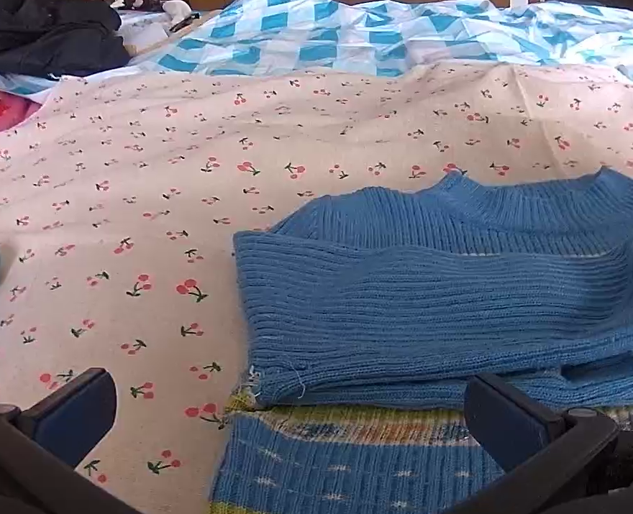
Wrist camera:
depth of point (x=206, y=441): 20.6 cm
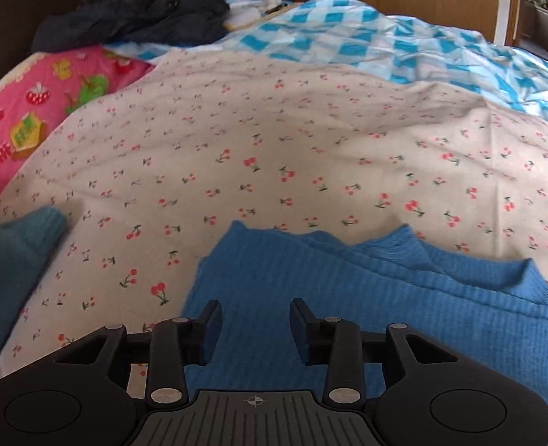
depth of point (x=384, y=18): 66.1 cm
